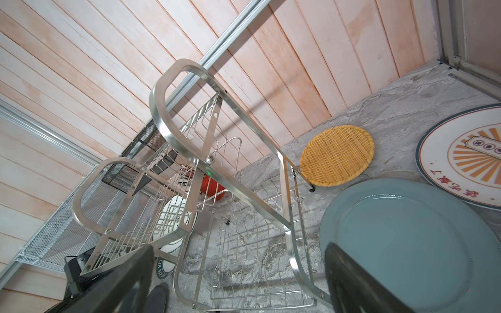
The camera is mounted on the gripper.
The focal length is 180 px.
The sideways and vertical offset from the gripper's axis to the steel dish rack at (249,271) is 1.3 inches to the right and 14.7 inches down.
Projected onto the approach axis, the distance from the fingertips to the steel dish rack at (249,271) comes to 8.5 inches.
